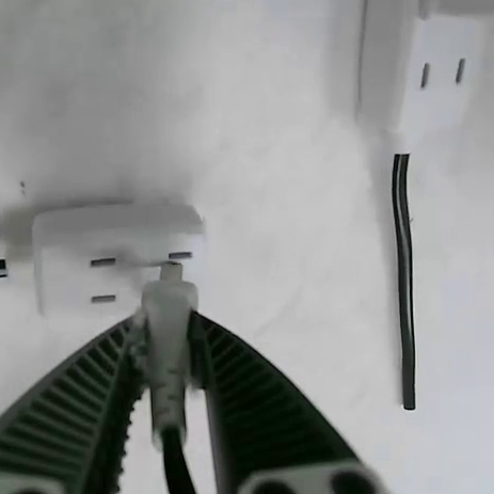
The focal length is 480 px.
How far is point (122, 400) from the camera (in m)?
0.101
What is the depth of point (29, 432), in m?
0.087
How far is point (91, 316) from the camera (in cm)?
15.5
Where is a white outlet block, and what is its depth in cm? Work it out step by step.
Location: (96, 254)
Opposite edges: (34, 260), (203, 260)
Apparent size = 203 - 34 = 169 px
True size ≈ 5.1 cm
Depth = focal length × true size / apparent size = 480 × 5.1 / 169 = 14.5 cm
